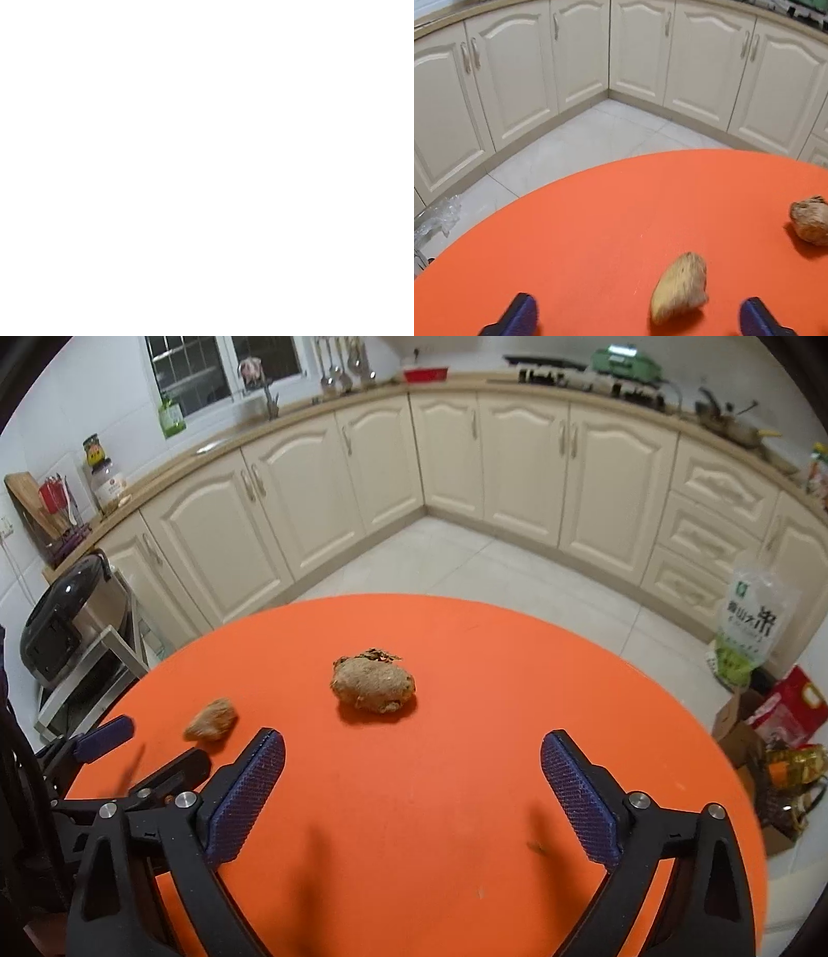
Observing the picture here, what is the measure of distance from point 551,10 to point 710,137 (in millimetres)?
1019

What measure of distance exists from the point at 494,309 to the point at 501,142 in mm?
1292

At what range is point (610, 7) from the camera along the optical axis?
4.493 ft

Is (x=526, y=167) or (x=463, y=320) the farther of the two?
(x=526, y=167)

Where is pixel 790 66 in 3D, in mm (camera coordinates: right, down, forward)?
(680, -459, 975)

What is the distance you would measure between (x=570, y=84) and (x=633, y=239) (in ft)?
4.708

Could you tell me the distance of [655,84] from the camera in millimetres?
1474

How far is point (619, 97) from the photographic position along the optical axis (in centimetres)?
168.6

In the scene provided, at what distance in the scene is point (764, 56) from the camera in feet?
3.386

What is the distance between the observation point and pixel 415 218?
1016mm

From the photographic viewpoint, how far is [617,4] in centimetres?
134.0

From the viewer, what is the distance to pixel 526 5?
106.3cm

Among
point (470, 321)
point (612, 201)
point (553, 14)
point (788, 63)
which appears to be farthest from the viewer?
point (553, 14)

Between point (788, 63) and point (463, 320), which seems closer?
point (463, 320)

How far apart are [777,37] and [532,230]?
118.9 centimetres

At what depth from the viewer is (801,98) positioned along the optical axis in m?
1.008

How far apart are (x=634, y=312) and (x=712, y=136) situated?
4.518 ft

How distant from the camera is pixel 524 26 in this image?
111.0cm

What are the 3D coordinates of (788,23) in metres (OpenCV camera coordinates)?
(0.641, -0.622, 0.890)

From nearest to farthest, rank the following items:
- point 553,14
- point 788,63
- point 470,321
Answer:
point 470,321 < point 788,63 < point 553,14

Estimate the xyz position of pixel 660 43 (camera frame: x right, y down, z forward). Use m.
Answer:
(0.182, -0.635, 1.326)

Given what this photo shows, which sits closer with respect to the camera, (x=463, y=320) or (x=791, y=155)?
(x=463, y=320)

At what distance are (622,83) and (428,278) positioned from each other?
1573 mm
